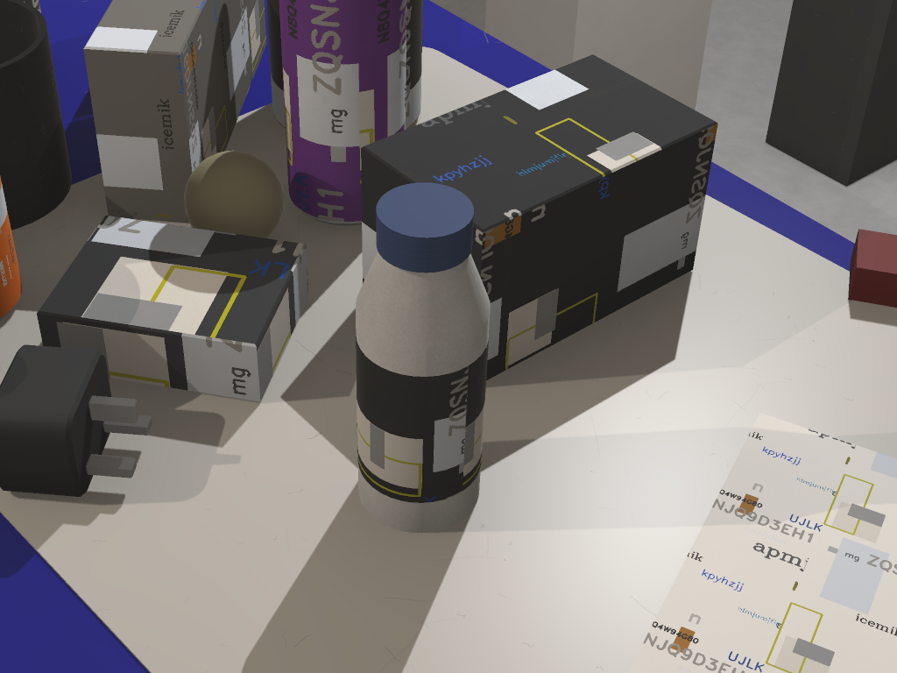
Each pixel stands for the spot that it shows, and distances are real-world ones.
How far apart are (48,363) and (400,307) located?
0.14 meters

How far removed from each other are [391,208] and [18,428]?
152 mm

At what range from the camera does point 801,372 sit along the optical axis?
565 millimetres

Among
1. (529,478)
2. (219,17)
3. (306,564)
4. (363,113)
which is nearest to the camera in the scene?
(306,564)

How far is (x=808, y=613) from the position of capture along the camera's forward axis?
1.538 ft

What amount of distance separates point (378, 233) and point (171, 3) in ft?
0.77

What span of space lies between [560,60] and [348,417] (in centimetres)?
129.3

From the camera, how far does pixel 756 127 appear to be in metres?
2.44

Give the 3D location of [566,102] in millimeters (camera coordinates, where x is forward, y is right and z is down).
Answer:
(577, 48, -96)

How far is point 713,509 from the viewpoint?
0.51 metres

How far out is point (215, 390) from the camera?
21.33 inches

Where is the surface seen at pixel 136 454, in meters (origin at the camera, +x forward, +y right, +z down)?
(0.518, -0.114, 0.043)

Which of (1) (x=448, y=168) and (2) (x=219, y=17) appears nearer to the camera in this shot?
(1) (x=448, y=168)

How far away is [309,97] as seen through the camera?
593mm

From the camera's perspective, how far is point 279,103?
0.69 meters

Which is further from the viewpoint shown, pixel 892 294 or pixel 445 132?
pixel 892 294

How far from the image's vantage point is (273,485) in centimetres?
50.8
